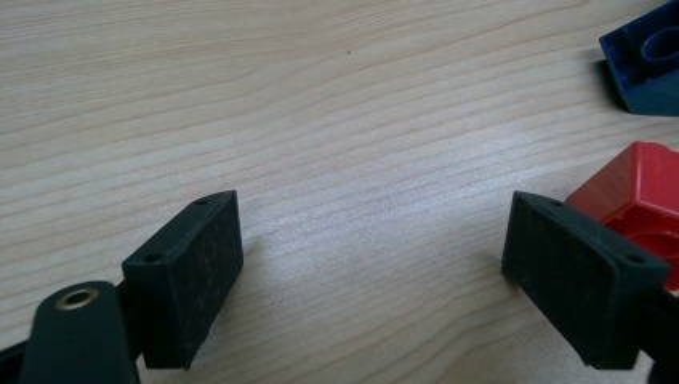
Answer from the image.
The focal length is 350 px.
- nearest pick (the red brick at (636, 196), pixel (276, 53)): The red brick at (636, 196).
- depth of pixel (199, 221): 7cm.
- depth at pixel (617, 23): 16cm.
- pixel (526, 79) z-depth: 14cm.
